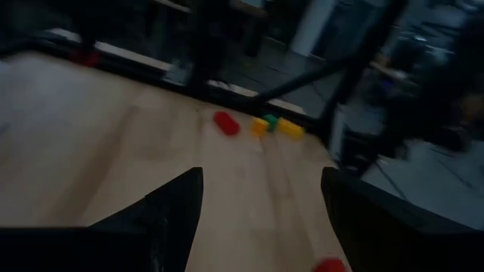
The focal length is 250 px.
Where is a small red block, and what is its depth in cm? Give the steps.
Position in the image: (229, 125)
Edge pixels: (215, 112), (237, 134)
Size in pixels = √((237 - 215)² + (134 - 112)²) = 31 px
Physical size ≈ 7.1 cm
Depth = focal length × physical size / size in pixels = 250 × 7.1 / 31 = 57.3 cm
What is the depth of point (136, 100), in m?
0.51
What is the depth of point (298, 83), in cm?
61.4
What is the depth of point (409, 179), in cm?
281.3
